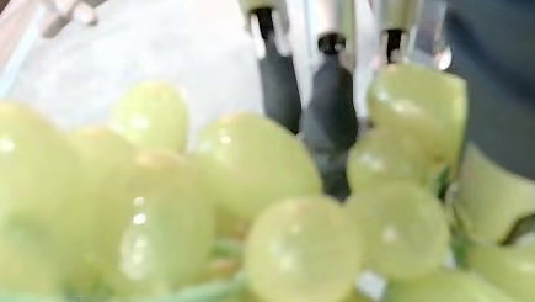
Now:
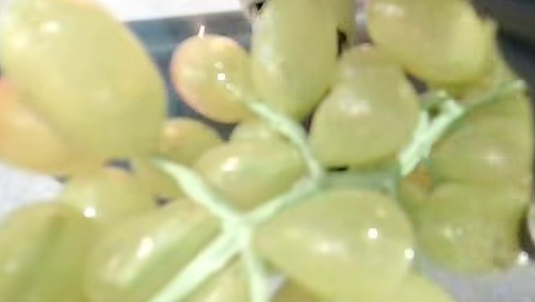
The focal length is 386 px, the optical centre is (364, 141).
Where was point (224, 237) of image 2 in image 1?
out of view
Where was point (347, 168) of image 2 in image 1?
out of view
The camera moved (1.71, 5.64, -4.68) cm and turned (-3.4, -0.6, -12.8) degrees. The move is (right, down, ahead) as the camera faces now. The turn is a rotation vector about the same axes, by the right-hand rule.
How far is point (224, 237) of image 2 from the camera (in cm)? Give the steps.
Match in image 1: out of view, so can't triangulate
Depth ≈ 8.2 cm
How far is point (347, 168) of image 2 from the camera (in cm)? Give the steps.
Match in image 1: out of view, so can't triangulate
Depth ≈ 10.0 cm
